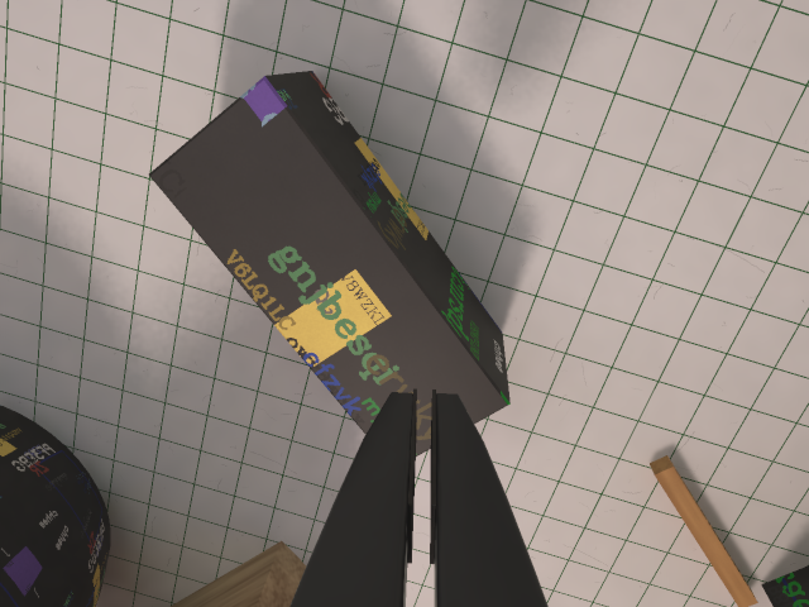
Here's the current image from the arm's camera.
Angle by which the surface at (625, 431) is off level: 0°
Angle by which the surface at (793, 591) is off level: 90°
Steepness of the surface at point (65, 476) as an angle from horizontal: 72°
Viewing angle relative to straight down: 22°
